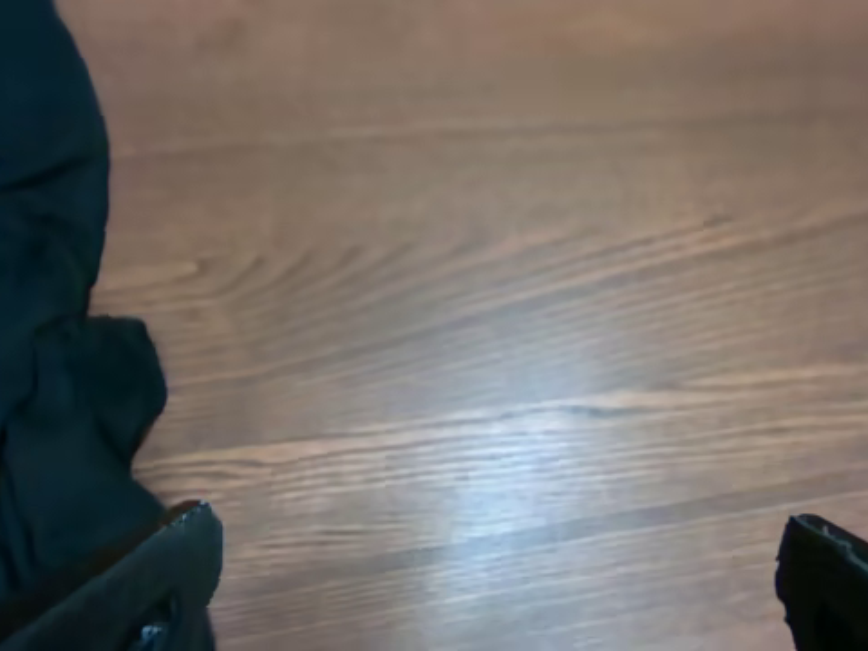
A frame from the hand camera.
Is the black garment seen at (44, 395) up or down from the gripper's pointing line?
down

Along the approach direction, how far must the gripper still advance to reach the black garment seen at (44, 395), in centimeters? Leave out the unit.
18.0

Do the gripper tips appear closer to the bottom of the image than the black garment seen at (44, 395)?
yes

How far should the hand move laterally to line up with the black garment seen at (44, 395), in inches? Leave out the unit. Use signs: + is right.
-9.2

